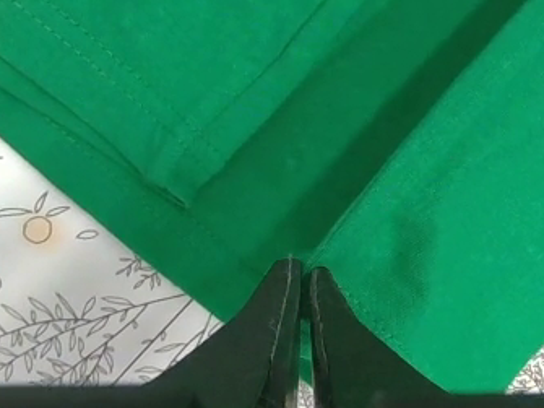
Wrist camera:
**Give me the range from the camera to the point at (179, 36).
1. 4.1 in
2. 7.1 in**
2

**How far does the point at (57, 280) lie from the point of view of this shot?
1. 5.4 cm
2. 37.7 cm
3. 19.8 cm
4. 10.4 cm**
3

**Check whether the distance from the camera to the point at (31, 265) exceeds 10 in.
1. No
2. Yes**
1

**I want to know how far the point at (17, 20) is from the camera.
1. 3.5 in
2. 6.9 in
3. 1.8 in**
2

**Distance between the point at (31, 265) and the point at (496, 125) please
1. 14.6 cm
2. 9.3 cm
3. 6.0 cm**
1

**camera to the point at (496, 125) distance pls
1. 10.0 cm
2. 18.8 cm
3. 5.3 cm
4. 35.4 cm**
2

